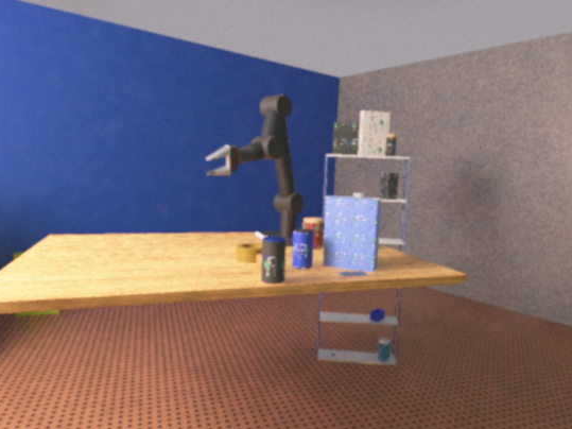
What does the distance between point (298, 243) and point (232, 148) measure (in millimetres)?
410

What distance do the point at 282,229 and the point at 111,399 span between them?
4.612 feet

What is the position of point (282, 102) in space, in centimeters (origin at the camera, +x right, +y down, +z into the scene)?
(-1.1, -42.2, 161.4)

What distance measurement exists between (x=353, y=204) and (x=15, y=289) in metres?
0.94

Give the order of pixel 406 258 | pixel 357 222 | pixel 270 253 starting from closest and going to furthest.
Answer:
pixel 270 253 → pixel 357 222 → pixel 406 258

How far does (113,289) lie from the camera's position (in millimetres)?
1065

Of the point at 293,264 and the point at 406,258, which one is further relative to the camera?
the point at 406,258

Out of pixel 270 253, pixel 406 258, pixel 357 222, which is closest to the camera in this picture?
pixel 270 253

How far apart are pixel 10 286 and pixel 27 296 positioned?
11.9 centimetres

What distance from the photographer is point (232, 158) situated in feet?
4.88

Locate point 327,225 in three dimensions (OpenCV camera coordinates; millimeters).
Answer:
(135, 36, 1378)

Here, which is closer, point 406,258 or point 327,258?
point 327,258

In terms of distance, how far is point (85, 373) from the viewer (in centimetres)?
257.0

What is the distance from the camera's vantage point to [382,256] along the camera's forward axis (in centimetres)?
158.9

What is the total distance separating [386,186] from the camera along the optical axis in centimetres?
268.2

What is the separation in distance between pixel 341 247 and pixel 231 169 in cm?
47.8

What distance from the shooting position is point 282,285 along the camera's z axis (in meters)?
1.15

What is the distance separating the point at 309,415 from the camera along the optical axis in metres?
2.17

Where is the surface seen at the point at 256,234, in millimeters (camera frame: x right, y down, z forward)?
(-138, 92, 1993)

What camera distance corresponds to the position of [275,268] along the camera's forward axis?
115.0 cm

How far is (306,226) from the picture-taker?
168.2 centimetres

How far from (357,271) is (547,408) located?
5.848 ft
